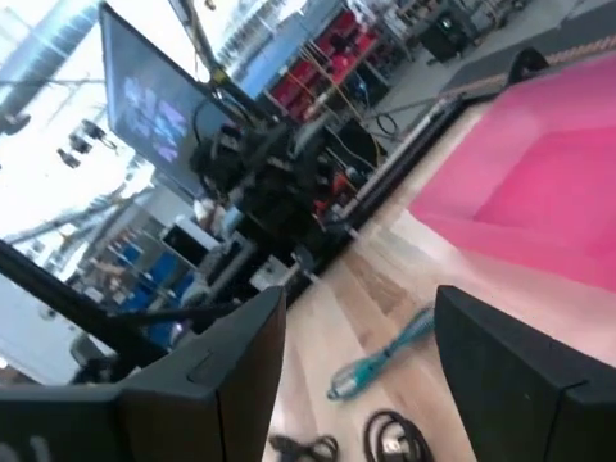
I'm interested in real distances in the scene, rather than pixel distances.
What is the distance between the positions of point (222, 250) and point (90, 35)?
151.16 inches

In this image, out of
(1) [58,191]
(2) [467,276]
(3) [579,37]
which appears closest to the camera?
(2) [467,276]

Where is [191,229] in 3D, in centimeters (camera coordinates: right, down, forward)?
(-52.4, -0.8, 188.7)

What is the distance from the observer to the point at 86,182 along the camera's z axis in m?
4.520

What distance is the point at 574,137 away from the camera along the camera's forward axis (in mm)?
436

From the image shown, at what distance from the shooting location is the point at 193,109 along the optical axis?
108.3 cm

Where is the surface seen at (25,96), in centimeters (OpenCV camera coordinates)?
(-256.2, -121.5, 378.1)

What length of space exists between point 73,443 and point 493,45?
4948mm

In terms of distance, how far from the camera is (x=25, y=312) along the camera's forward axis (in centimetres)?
385.4

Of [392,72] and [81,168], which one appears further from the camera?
[392,72]

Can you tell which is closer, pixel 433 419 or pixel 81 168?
pixel 433 419

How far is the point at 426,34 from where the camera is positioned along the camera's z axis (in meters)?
5.086

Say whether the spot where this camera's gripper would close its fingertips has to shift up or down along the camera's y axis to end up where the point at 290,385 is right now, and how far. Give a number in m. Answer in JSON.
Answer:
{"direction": "down", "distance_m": 0.194}

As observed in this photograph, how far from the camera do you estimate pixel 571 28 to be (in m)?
2.916

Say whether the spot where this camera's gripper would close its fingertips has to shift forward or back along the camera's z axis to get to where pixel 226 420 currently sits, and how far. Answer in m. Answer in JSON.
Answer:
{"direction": "back", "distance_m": 0.048}

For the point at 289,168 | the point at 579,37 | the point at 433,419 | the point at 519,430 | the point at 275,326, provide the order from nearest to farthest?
the point at 519,430 → the point at 275,326 → the point at 433,419 → the point at 289,168 → the point at 579,37

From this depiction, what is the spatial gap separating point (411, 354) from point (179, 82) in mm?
895

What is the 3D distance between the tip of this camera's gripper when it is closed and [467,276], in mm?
351

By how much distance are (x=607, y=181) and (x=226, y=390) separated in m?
0.412

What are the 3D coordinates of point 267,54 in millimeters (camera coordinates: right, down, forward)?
(-491, -2160, 5065)

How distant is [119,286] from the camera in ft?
15.547

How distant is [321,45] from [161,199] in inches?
110.43

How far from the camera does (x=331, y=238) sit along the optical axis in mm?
777

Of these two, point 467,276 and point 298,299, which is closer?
point 467,276

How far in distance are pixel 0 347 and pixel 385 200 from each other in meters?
4.055

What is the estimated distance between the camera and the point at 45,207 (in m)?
4.427

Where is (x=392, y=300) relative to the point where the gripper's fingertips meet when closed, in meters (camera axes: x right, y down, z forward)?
(0.092, 0.068, 0.403)
